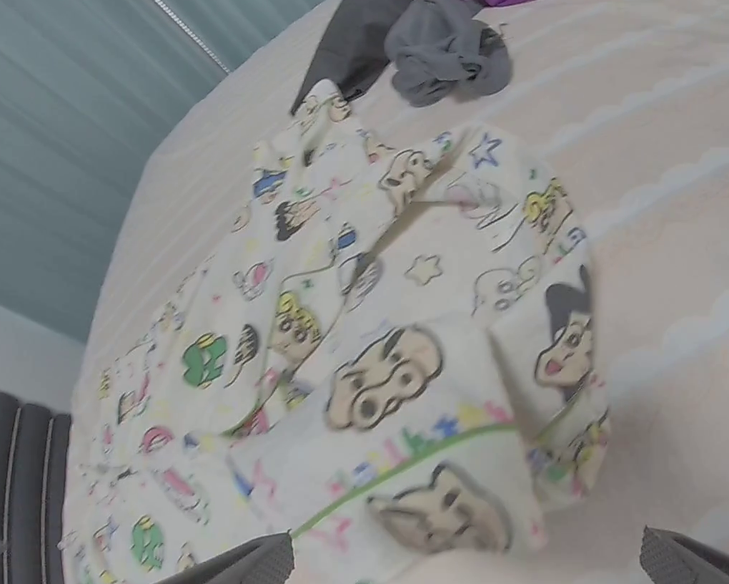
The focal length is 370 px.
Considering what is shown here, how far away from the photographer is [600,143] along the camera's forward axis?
19.5 centimetres

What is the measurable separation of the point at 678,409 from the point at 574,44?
0.311m

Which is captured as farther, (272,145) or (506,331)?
(272,145)

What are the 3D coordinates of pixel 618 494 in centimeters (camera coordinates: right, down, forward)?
(9.8, 7.9, 10.8)

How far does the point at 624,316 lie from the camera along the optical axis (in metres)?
0.139

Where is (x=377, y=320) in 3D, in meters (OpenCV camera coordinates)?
(0.007, 0.017, 0.222)

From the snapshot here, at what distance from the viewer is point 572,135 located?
0.211m

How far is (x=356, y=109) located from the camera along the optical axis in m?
0.406

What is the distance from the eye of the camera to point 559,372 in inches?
5.06

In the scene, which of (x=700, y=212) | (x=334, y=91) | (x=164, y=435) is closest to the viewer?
(x=700, y=212)

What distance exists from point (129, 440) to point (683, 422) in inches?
18.71

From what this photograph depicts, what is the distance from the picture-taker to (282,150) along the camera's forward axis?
41.2cm

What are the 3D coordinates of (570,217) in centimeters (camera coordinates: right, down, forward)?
(8.6, -3.5, 14.2)

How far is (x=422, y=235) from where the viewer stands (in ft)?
0.791

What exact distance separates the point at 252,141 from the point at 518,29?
39.9 centimetres

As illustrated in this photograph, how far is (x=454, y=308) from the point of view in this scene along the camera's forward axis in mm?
198

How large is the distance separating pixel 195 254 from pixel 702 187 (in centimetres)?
51.4

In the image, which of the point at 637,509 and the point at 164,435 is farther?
the point at 164,435

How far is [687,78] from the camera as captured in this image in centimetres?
18.0

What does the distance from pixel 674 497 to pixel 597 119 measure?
228mm

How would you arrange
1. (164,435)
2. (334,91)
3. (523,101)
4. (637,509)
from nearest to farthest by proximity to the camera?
(637,509)
(523,101)
(164,435)
(334,91)

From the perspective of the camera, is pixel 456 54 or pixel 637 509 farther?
pixel 456 54

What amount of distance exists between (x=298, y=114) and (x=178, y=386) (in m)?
0.315
